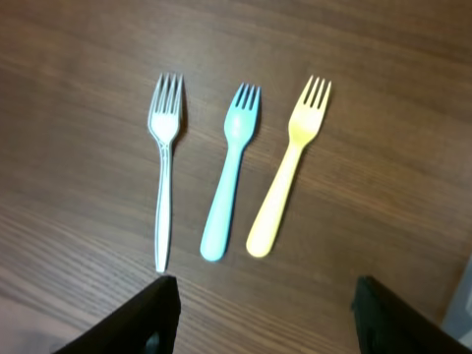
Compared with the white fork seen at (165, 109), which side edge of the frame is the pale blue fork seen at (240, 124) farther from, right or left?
left

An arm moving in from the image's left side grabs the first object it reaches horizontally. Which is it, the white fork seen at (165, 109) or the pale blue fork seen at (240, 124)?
the white fork

